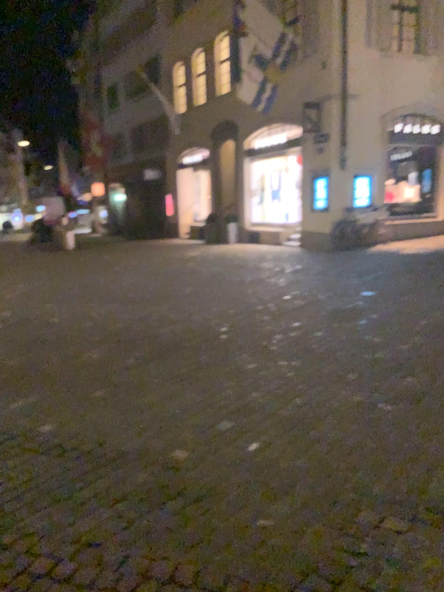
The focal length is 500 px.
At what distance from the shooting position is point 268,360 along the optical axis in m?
4.54

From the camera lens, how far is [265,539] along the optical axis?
7.35 ft

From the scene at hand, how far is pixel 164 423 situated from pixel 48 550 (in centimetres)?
127

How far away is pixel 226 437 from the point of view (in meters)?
3.19

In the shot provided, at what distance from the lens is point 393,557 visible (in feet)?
6.88

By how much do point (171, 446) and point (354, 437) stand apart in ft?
3.75

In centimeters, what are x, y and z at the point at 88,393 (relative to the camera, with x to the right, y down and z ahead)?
(-107, 83, 400)

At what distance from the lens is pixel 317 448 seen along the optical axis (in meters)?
3.00

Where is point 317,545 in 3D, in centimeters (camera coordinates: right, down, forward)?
(42, 112, 219)

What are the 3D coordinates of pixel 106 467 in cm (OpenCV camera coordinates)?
(-67, 103, 290)

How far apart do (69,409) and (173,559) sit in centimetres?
186

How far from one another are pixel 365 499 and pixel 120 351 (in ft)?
10.0

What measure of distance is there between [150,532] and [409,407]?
2.07m

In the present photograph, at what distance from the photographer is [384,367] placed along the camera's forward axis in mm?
4281

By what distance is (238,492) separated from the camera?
2594mm

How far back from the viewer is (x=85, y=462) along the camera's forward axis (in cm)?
296

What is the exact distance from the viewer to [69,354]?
16.4 ft
